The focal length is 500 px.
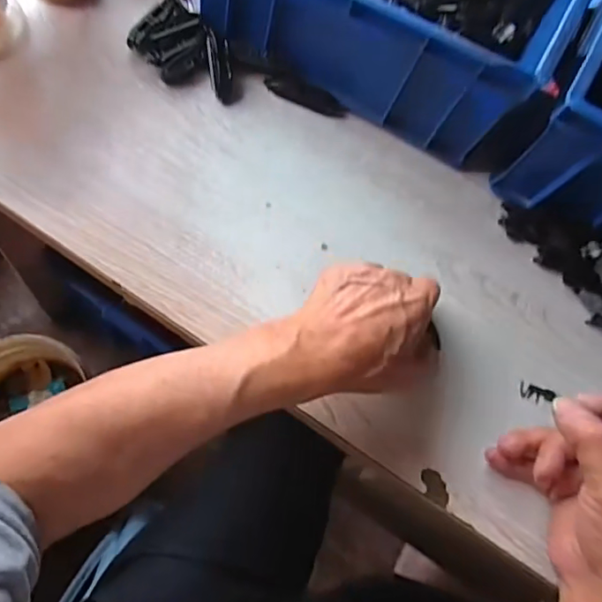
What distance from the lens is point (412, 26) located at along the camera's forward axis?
1.375 feet

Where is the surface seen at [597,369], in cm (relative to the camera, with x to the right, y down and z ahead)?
(24.1, 5.3, 48.1)

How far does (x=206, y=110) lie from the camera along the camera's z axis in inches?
19.30

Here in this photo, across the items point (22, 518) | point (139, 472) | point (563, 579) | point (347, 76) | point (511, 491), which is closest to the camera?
point (22, 518)

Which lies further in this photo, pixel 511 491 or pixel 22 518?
pixel 511 491

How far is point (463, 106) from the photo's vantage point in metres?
0.464

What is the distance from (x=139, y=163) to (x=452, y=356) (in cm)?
33.2

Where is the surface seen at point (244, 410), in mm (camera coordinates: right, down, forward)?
(-40, 69, 329)

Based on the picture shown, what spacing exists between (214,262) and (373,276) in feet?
0.474

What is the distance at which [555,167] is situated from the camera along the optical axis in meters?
0.476

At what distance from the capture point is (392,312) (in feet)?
1.197

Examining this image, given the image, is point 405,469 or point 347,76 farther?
point 347,76

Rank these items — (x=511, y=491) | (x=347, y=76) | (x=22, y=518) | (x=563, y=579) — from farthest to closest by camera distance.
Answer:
(x=347, y=76) > (x=511, y=491) > (x=563, y=579) > (x=22, y=518)

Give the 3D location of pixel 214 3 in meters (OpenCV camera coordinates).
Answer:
(-0.091, -0.312, 0.484)

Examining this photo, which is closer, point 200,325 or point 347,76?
point 200,325

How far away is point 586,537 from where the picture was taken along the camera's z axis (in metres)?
0.363

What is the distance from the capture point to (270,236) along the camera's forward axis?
18.17 inches

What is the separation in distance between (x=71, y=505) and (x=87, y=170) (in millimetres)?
294

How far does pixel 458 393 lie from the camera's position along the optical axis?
45.1 cm

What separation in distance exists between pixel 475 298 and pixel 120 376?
321 mm

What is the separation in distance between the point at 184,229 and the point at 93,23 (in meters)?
0.287

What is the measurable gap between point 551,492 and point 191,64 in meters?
0.490

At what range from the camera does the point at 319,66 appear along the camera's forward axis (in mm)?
488
